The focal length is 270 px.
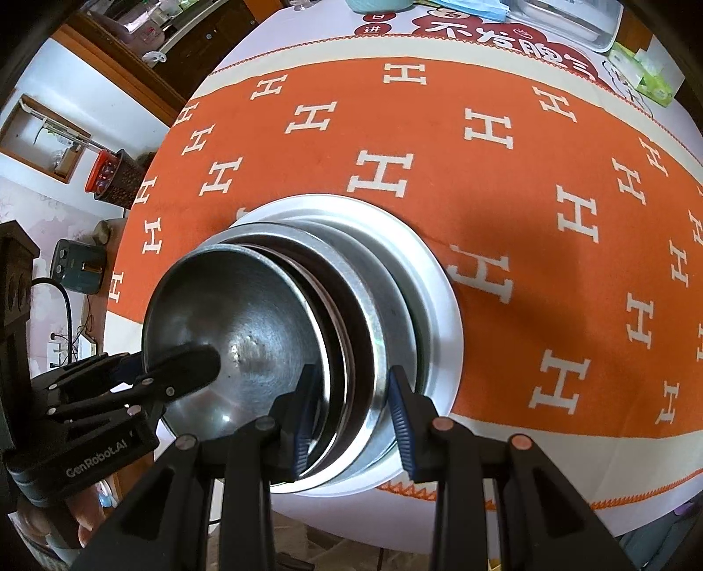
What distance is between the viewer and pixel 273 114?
239 mm

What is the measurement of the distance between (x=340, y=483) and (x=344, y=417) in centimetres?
8.8

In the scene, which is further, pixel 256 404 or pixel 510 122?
pixel 510 122

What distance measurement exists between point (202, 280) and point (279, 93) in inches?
10.51

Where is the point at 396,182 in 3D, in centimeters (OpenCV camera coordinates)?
(3.4, -9.4, 19.4)

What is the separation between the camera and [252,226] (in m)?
0.143

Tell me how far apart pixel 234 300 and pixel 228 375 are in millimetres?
46

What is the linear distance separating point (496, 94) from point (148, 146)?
1526mm

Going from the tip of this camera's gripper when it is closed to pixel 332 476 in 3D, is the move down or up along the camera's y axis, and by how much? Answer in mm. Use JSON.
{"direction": "down", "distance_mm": 49}

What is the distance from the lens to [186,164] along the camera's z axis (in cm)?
26.3

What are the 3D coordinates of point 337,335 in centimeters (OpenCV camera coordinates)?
(-0.7, 1.4, 11.4)

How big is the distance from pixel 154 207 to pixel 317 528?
0.410 metres

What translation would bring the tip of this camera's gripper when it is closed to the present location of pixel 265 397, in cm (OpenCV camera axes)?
(-5.1, 1.8, 1.2)

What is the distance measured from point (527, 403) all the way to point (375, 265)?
14.4cm

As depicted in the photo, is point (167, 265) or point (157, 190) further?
point (157, 190)

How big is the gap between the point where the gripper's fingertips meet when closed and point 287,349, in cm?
3.8

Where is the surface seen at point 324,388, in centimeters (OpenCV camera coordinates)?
(-1.1, 3.5, 10.4)

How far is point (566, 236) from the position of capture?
157mm

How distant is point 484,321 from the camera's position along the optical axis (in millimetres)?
167

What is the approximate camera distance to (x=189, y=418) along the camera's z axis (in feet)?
0.421

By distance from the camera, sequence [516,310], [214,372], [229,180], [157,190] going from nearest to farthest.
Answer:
1. [214,372]
2. [516,310]
3. [229,180]
4. [157,190]

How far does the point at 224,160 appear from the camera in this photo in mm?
244

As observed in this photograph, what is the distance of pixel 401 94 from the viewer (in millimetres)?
207

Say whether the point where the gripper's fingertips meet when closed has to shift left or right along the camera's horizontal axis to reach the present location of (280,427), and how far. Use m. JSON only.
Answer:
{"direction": "left", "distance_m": 0.024}

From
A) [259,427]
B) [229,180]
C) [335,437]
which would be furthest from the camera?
[229,180]

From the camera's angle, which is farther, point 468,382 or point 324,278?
point 468,382

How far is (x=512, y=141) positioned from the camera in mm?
176
